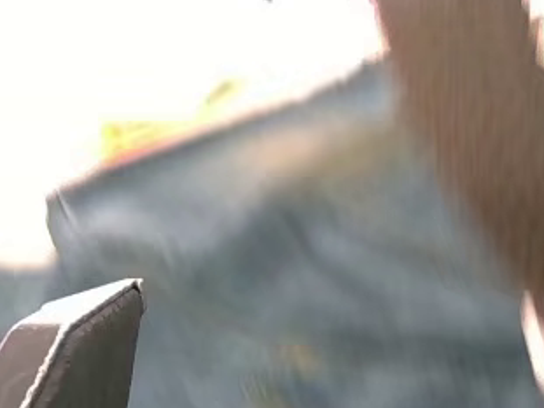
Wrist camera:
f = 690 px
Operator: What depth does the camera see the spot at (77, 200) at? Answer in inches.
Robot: 17.9in.
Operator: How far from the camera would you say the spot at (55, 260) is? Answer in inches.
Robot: 15.0in.
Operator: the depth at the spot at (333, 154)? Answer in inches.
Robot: 15.5in.
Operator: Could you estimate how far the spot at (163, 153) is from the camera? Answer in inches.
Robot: 19.6in.
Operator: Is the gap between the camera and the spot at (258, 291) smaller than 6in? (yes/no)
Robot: No.
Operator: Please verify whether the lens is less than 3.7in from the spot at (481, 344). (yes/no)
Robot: No.
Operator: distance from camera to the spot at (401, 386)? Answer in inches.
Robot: 8.4in.
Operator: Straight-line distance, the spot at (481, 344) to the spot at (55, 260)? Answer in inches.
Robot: 9.7in.
